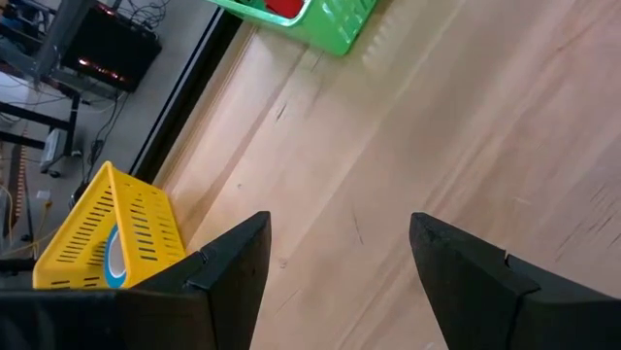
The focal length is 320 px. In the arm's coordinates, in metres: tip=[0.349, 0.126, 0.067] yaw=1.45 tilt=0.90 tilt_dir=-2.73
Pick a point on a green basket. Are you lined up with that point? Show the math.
Green basket: pixel (334, 19)
Where the gripper would land if lowered vertically: (399, 255)
Offset right in the image ≈ -0.009 m
Offset up in the image ≈ 0.125 m
Image right, in the arm's axes = (cos(yaw), sin(yaw)) = (cos(1.45), sin(1.45)) = (0.121, 0.993)
Image up, in the arm's axes = (-sin(yaw), cos(yaw)) = (-0.993, 0.121)
Move = offset right × image right + offset up × image up = -0.009 × (0.121, 0.993) + 0.125 × (-0.993, 0.121) = (-0.125, 0.006) m
New position = tip + move = (0.349, 0.126) + (-0.125, 0.006) = (0.224, 0.132) m
Distance to move = √((-0.125)² + 0.006²) = 0.125 m
Lined up (within 0.02 m)? 0.125 ≥ 0.02, so no
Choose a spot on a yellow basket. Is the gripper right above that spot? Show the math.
Yellow basket: pixel (127, 233)
Where the gripper would land if lowered vertically: (399, 255)
Offset right in the image ≈ -0.177 m
Offset up in the image ≈ 0.023 m
Image right, in the arm's axes = (cos(yaw), sin(yaw)) = (cos(1.45), sin(1.45)) = (0.121, 0.993)
Image up, in the arm's axes = (-sin(yaw), cos(yaw)) = (-0.993, 0.121)
Move = offset right × image right + offset up × image up = -0.177 × (0.121, 0.993) + 0.023 × (-0.993, 0.121) = (-0.044, -0.173) m
New position = tip + move = (0.349, 0.126) + (-0.044, -0.173) = (0.305, -0.047) m
Distance to move = √((-0.044)² + (-0.173)²) = 0.179 m
Lined up (within 0.02 m)? 0.179 ≥ 0.02, so no
